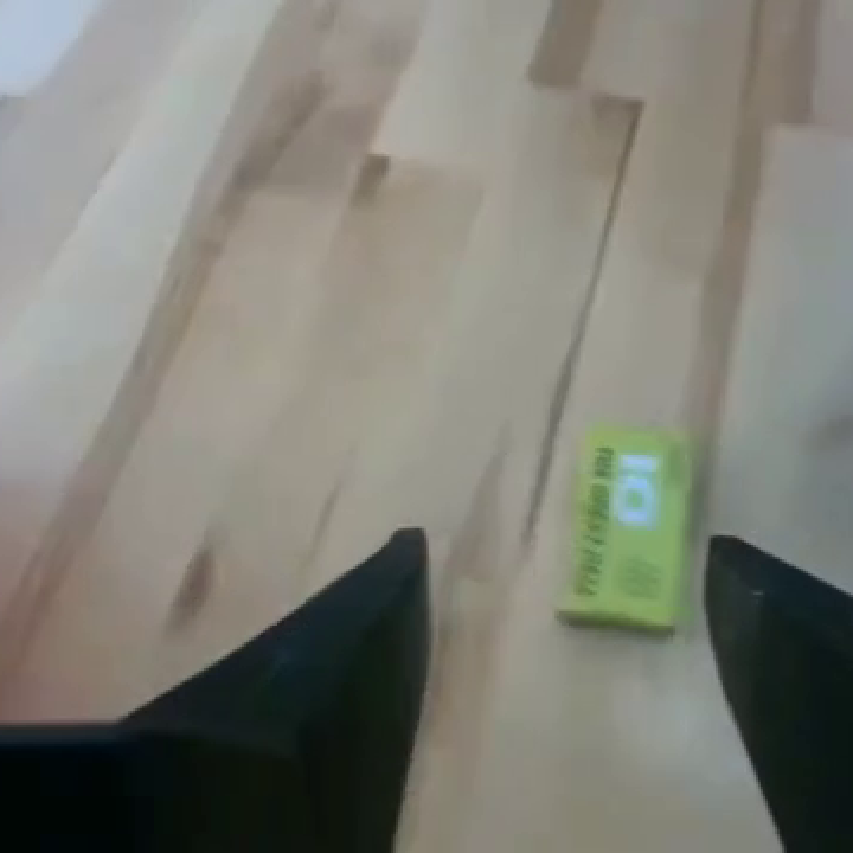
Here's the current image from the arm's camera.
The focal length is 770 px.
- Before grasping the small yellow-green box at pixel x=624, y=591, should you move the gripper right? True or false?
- True.
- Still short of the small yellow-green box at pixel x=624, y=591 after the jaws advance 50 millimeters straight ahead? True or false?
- True.
